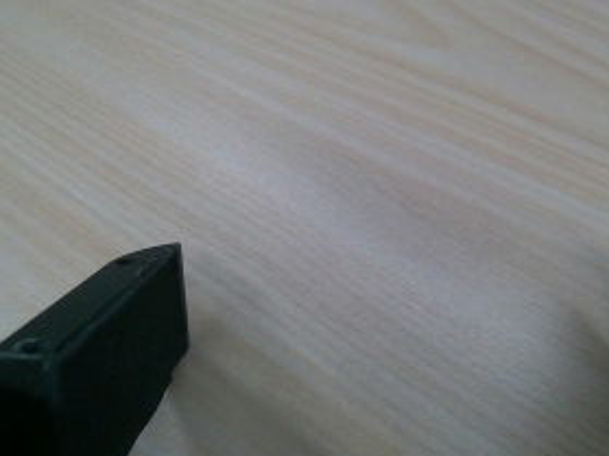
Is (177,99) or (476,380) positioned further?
(177,99)

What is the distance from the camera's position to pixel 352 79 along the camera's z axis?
0.134 metres

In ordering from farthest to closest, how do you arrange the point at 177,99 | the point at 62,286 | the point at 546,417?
the point at 177,99 > the point at 62,286 > the point at 546,417

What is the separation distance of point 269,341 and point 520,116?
8.9 centimetres

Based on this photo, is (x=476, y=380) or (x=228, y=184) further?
(x=228, y=184)

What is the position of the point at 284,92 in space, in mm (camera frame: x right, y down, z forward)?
(-5, -38, 133)

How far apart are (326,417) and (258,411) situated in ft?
0.044

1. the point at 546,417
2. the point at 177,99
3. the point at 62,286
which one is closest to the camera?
the point at 546,417

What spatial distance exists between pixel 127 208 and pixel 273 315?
4.5 centimetres

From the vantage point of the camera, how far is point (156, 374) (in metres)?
0.076

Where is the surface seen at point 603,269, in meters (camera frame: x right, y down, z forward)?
(0.069, 0.010, 0.102)

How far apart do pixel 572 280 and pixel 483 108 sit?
53 millimetres

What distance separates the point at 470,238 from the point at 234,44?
8.9cm

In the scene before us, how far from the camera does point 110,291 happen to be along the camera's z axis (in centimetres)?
6.9

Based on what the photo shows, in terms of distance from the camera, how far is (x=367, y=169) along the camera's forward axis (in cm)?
11.9

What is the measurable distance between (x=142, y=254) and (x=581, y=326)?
0.089 metres

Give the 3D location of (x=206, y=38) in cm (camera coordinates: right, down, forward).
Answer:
(-2.9, -5.7, 14.5)

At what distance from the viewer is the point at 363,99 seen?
0.130m

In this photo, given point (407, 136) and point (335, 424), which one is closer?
point (335, 424)

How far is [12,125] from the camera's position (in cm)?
13.3

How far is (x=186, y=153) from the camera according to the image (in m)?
0.125

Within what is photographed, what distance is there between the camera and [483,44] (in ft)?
0.453

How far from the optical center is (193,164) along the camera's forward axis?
123 mm
